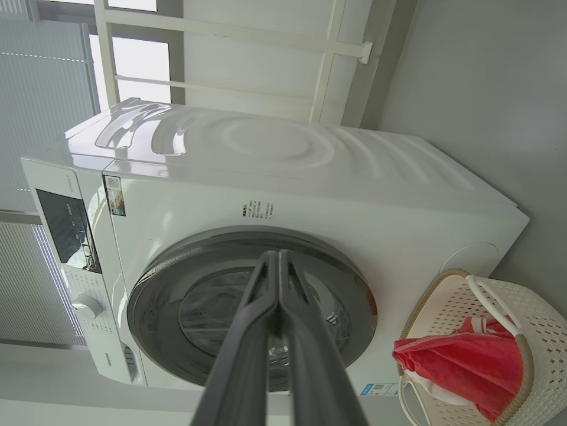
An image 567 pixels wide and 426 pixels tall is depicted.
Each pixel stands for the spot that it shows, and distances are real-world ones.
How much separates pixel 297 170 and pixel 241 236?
0.452ft

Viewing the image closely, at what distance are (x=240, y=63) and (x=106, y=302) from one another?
3.187 feet

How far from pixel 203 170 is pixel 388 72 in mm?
916

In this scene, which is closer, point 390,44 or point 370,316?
point 370,316

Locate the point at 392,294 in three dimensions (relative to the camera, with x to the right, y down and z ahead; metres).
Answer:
(0.200, 0.152, 0.551)

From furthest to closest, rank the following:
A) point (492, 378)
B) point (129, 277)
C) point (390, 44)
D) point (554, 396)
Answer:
point (390, 44)
point (129, 277)
point (492, 378)
point (554, 396)

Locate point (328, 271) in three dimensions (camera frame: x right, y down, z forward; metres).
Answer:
(0.069, 0.090, 0.458)

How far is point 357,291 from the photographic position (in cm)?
48.8

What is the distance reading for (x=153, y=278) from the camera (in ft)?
1.47

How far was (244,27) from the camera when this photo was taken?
3.300 ft

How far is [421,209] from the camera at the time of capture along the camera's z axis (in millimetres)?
450

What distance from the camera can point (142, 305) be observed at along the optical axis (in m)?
0.47

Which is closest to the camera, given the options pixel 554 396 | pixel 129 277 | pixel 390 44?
pixel 554 396

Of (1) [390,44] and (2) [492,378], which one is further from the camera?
(1) [390,44]

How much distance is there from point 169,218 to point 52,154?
0.19m

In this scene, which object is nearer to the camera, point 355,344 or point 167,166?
point 167,166

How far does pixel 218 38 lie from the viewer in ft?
3.48

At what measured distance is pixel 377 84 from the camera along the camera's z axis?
1087 mm

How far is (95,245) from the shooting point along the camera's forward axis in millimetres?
459

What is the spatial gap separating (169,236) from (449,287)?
0.46 metres

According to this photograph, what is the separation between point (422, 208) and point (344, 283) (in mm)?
165

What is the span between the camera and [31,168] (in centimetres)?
38.7

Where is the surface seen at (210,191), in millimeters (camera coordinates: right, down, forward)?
(-108, -31, 423)
